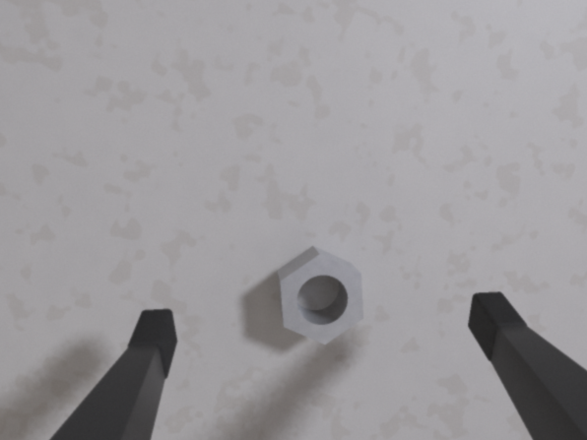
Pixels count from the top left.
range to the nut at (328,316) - 15 centimeters
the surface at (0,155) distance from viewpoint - 14 centimeters
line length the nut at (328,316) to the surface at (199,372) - 5 centimeters
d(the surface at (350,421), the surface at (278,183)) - 9 centimeters
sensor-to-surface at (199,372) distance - 16 centimeters
